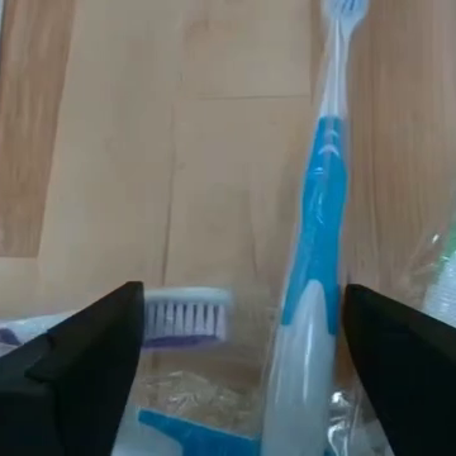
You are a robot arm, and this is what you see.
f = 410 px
**Question:** Drawing a vertical line through the blue brush @ (319, 241), how many of the purple brush @ (175, 314) and the blue brush @ (319, 241) lie strictly to its left in the picture: none or one?
A: none
B: one
**Answer:** B: one

**Question:** If the image centre were the origin and the x-axis pointed left, would the blue brush @ (319, 241)'s x value be positive or negative?
A: positive
B: negative
**Answer:** B: negative

**Question:** Once the picture is rotated 180 degrees, which would have the smaller top-origin y pixel value, the blue brush @ (319, 241) or the purple brush @ (175, 314)?
A: the blue brush
B: the purple brush
**Answer:** B: the purple brush

